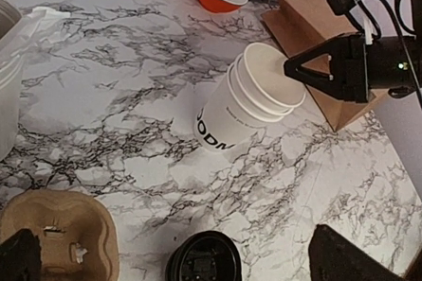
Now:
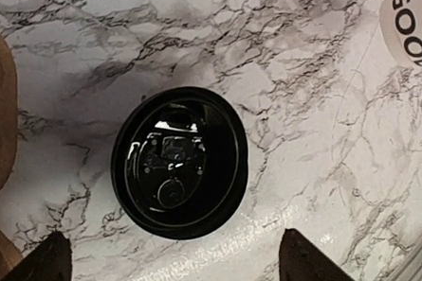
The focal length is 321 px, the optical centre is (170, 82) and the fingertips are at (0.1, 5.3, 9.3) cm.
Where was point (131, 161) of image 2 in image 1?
[180, 273]
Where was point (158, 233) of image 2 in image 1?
out of view
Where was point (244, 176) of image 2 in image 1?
out of view
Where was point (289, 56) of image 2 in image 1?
[259, 204]
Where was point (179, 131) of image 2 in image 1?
[202, 255]
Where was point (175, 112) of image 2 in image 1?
[199, 244]
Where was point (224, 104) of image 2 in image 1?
[226, 238]
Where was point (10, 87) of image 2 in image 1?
[113, 235]
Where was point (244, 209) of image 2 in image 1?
out of view
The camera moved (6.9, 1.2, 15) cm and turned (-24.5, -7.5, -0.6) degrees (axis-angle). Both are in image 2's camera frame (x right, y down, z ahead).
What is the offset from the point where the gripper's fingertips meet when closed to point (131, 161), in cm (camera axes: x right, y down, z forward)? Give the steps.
Match in image 1: (180, 273)
Lens distortion: large, but it has little effect on this depth
With the camera's turn undone = (180, 273) rotated by (24.5, 7.5, 0.6) degrees = (218, 118)
Shift in x = 218 − 131 = 87 px
Pixels from centre = 218 − 170 = 48 px
Depth = (focal length × move right − pixels from centre × move ahead) / shift = (321 × 6.9 − 48 × 15) / 87 = (2214.9 − 720) / 87 = 1494.9 / 87 = 17.2 cm
Right of the camera = (x − centre x) × depth / focal length = (131 − 170) × 17.2 / 321 = -2.1 cm
Down from the camera = (y − centre y) × depth / focal length = (161 − 82) × 17.2 / 321 = 4.2 cm
Offset = (right, down, depth) − fingertips = (-2.1, 4.2, 17.2) − (0.1, 5.3, 9.3) = (-2.2, -1.1, 7.9) cm
If I closed now, would that point be between the fingertips? no
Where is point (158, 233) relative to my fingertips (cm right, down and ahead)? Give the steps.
Match in image 1: out of view, so can't triangulate
Estimated depth ≈ 16.8 cm
Right of the camera ≈ -0.7 cm
Down from the camera ≈ 8.5 cm
Offset = (right, down, depth) − fingertips = (-0.7, 8.5, 16.8) − (0.1, 5.3, 9.3) = (-0.8, 3.2, 7.5) cm
If I closed now, would that point be between the fingertips? no
